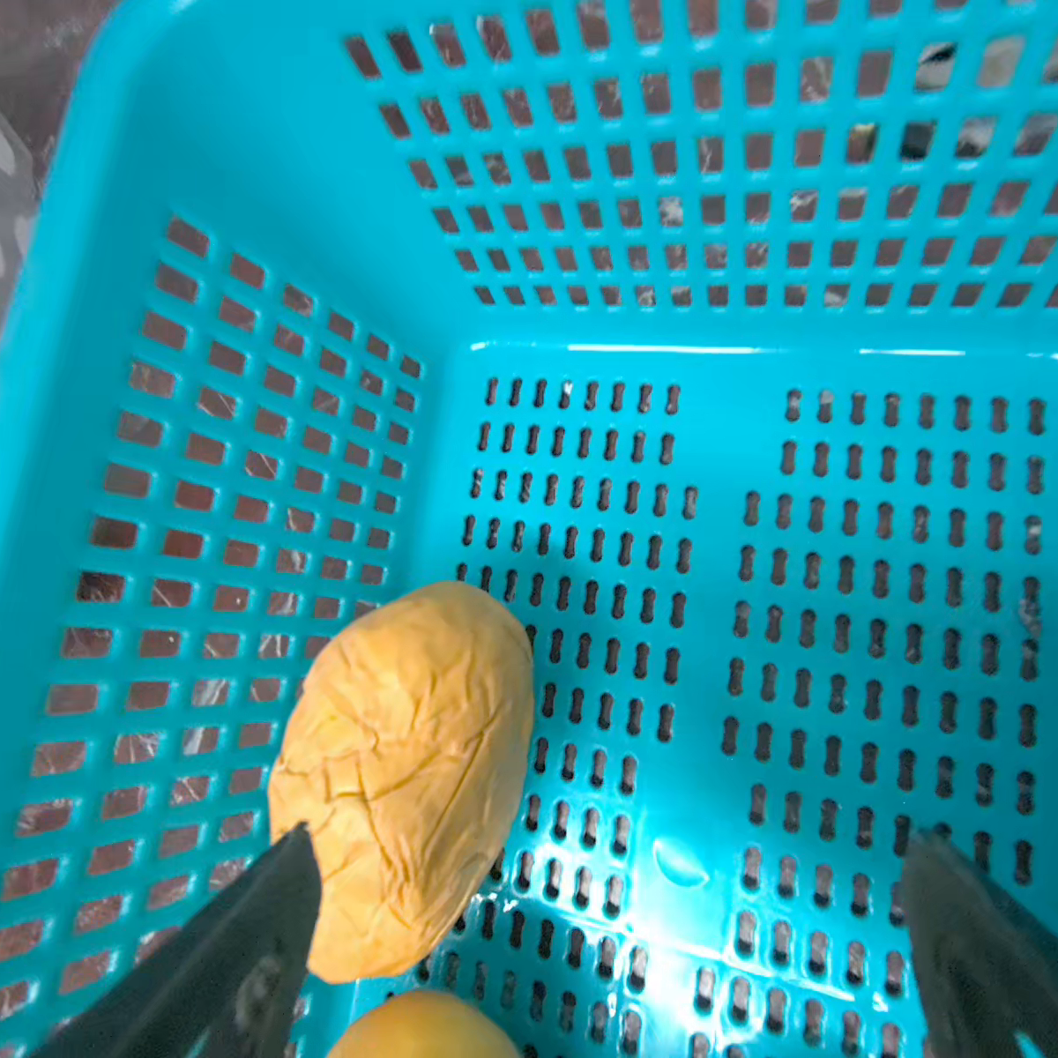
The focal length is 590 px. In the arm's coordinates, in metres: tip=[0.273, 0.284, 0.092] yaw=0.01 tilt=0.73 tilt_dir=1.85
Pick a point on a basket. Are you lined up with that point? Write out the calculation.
Basket: at (893, 354)
Spot straight below the gripper: (672, 780)
Gap right in the image ≈ 0.067 m
Gap up in the image ≈ 0.112 m
Image right, in the arm's axes = (cos(yaw), sin(yaw)) = (cos(0.01), sin(0.01)) = (1.000, 0.010)
Image up, in the arm's axes = (-sin(yaw), cos(yaw)) = (-0.010, 1.000)
Move = gap right × image right + gap up × image up = 0.067 × (1.000, 0.010) + 0.112 × (-0.010, 1.000) = (0.066, 0.113) m
New position = tip + move = (0.273, 0.284) + (0.066, 0.113) = (0.339, 0.397) m
Length of the move = √(0.066² + 0.113²) = 0.131 m
Lined up (within 0.02 m)? 0.131 ≥ 0.02, so no
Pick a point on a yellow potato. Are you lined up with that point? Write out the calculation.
Yellow potato: at (399, 773)
Spot straight below the gripper: (672, 780)
Gap right in the image ≈ -0.053 m
Gap up in the image ≈ 0.007 m
Image right, in the arm's axes = (cos(yaw), sin(yaw)) = (cos(0.01), sin(0.01)) = (1.000, 0.010)
Image up, in the arm's axes = (-sin(yaw), cos(yaw)) = (-0.010, 1.000)
Move = gap right × image right + gap up × image up = -0.053 × (1.000, 0.010) + 0.007 × (-0.010, 1.000) = (-0.053, 0.006) m
New position = tip + move = (0.273, 0.284) + (-0.053, 0.006) = (0.220, 0.290) m
Length of the move = √((-0.053)² + 0.006²) = 0.053 m
Lined up (within 0.02 m)? 0.053 ≥ 0.02, so no
